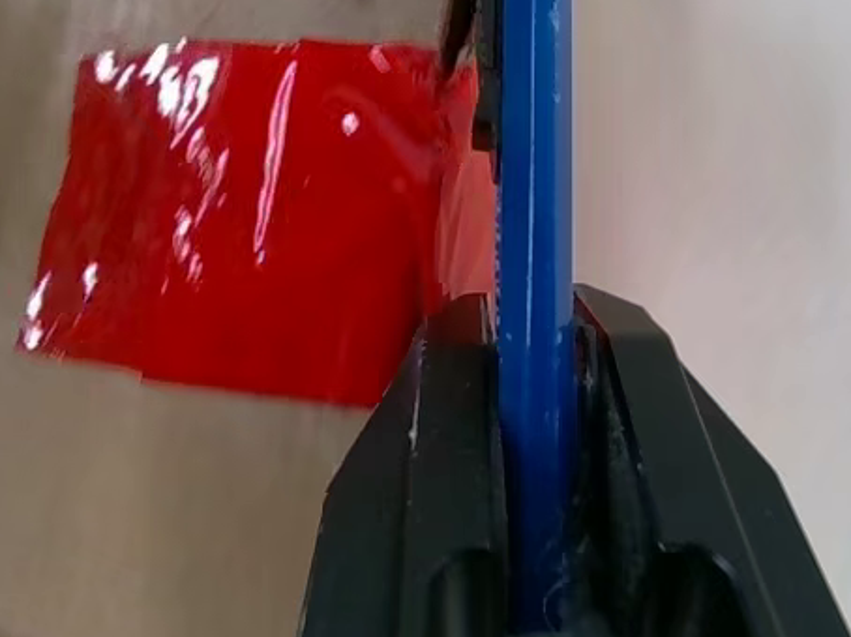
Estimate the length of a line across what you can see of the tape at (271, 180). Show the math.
Actual size: about 5.4 cm
Edges: (244, 391), (290, 42)
Size in pixels = sqrt((290 - 244)^2 + (391 - 42)^2) = 352 px
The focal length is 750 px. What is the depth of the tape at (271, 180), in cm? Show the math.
Depth = focal length * actual size / size in pixels = 750 * 5.4 / 352 = 11.5 cm
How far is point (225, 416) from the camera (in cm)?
12.3
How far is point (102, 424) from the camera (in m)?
0.130
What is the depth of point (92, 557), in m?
0.127
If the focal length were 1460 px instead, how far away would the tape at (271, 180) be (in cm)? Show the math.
Depth = focal length * actual size / size in pixels = 1460 * 5.4 / 352 = 22.4 cm
